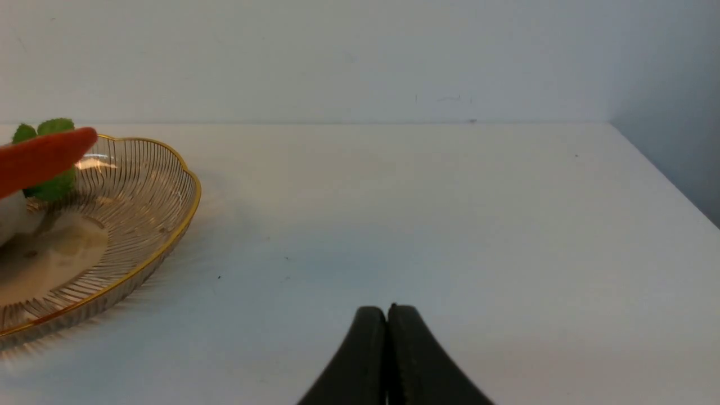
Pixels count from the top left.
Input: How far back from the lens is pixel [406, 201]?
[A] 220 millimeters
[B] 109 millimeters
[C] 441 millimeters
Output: C
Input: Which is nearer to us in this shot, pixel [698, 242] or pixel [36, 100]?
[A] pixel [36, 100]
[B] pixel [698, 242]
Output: B
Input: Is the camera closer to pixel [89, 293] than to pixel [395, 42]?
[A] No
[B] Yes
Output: B
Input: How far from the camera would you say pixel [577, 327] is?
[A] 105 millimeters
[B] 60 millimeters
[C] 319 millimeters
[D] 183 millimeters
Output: C
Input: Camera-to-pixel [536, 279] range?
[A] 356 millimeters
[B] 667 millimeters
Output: A
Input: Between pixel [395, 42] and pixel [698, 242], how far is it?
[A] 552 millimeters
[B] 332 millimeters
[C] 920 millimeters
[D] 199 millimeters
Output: B
